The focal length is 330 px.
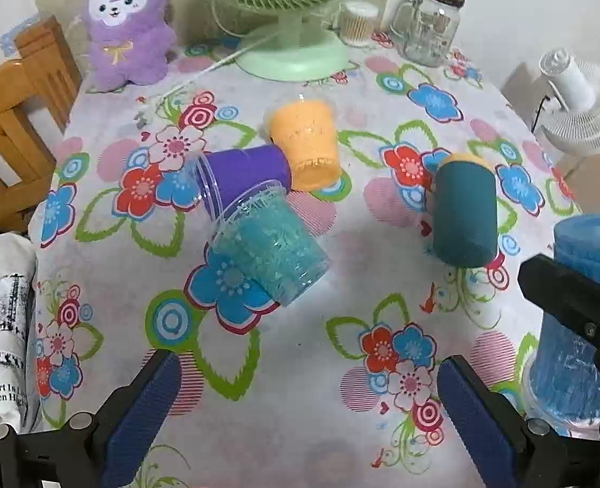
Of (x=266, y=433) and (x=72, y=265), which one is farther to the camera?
(x=72, y=265)

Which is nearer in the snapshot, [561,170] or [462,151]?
[462,151]

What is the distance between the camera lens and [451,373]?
0.097m

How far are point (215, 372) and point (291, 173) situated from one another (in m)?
0.184

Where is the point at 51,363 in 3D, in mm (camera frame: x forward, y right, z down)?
(230, -237, 109)

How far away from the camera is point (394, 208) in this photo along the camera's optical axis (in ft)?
1.076

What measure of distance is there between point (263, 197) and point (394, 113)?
26.0 cm

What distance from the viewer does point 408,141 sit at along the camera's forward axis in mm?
378

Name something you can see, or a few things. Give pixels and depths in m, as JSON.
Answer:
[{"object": "teal glittery cup", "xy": [271, 252], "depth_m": 0.235}, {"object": "purple plush toy", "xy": [127, 17], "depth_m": 0.316}, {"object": "orange cup", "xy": [307, 142], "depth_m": 0.290}, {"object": "purple cup", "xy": [244, 182], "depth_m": 0.258}]

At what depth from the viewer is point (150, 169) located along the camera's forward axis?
336mm

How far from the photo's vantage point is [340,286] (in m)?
0.286

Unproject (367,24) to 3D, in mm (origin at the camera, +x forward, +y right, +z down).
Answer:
(446, 108, -363)

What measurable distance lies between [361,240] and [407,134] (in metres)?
0.173

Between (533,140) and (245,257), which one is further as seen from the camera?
(533,140)

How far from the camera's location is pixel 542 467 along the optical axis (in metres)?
0.045

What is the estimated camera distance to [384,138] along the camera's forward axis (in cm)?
37.6

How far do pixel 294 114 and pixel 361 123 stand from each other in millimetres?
126

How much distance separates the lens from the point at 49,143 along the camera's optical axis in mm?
510
